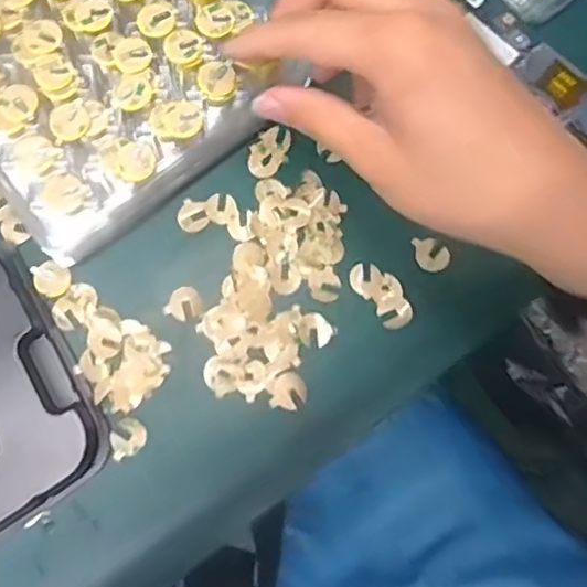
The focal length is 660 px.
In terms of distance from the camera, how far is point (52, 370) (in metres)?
0.34

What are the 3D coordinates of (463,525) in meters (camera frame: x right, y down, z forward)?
(0.107, 0.145, 0.491)

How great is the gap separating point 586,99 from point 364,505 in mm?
297

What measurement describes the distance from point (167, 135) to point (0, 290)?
11.6 cm

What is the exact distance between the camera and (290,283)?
0.37 meters

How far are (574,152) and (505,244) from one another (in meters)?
0.04

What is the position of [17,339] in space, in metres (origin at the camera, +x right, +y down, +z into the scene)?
(-0.137, 0.022, 0.321)

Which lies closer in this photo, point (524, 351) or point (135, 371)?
point (135, 371)

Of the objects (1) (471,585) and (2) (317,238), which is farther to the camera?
(1) (471,585)

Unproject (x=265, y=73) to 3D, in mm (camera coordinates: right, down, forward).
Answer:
(-14, -114, 328)

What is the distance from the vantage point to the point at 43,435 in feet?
1.04

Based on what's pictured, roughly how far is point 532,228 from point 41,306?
0.24 metres

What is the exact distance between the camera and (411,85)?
0.25 meters

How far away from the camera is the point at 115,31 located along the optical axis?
325mm

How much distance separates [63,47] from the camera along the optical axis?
0.31 m

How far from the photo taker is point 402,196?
0.28 meters

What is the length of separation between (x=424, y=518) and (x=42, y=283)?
0.30m

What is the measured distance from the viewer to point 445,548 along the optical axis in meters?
0.48

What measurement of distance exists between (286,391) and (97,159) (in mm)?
153

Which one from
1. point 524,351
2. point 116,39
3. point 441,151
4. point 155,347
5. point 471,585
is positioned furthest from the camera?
point 524,351

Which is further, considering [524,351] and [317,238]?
[524,351]

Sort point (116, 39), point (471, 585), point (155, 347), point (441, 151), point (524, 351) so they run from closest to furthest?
point (441, 151)
point (116, 39)
point (155, 347)
point (471, 585)
point (524, 351)

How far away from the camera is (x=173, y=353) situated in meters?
0.35
